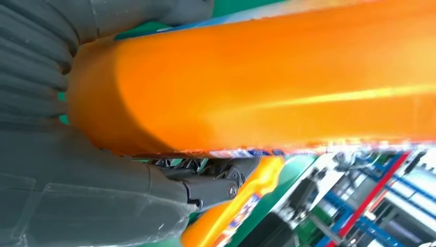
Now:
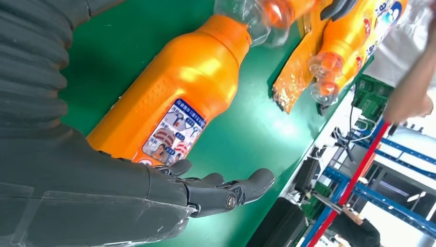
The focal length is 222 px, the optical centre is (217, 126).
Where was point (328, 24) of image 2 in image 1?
hidden
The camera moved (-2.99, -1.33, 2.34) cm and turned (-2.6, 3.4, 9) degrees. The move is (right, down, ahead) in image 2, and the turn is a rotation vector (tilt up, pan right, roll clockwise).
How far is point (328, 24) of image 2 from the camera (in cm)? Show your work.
Same point in image 1: hidden, so can't triangulate
Estimated depth ≈ 40.4 cm
